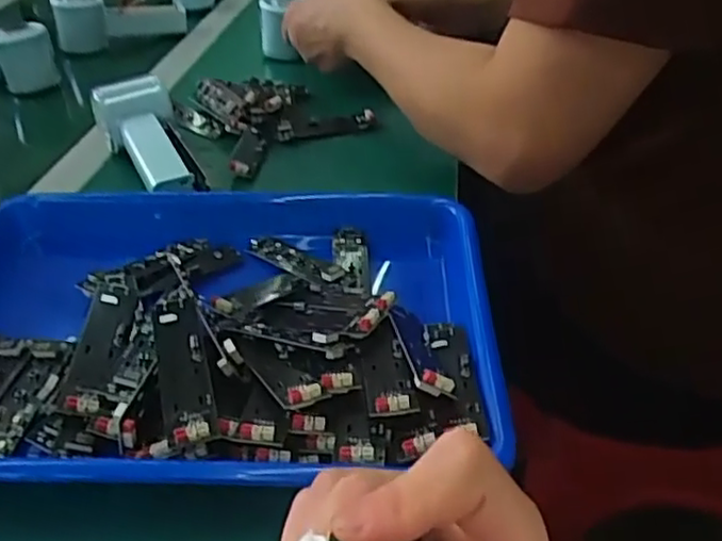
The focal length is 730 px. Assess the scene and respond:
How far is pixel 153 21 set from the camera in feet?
2.918

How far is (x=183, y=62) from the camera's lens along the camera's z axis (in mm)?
953

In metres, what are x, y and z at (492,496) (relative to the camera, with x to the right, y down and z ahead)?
(0.036, 0.062, 0.200)

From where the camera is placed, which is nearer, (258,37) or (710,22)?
(710,22)

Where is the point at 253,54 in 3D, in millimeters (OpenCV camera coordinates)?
(-127, -256, 863)

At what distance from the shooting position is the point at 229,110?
2.148 feet

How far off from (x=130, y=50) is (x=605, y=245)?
0.627 metres

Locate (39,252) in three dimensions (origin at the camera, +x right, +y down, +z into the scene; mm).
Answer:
(-230, -13, 520)

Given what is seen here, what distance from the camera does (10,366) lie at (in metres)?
0.397

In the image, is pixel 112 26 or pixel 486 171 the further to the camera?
pixel 112 26

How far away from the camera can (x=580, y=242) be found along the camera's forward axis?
2.352 feet

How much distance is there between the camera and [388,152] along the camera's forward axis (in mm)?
653

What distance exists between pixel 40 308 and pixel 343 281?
0.780ft

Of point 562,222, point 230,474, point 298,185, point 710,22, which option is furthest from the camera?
point 562,222

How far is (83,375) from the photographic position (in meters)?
0.381

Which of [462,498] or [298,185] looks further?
[298,185]

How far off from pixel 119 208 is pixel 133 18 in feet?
1.517

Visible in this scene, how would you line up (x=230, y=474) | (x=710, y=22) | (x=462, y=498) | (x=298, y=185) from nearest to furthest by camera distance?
(x=462, y=498) → (x=230, y=474) → (x=710, y=22) → (x=298, y=185)

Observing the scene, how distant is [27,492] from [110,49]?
73.5cm

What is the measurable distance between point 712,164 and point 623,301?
0.189 m

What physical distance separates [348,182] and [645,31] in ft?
0.905

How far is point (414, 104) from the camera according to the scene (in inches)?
21.77

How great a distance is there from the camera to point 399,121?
0.653m
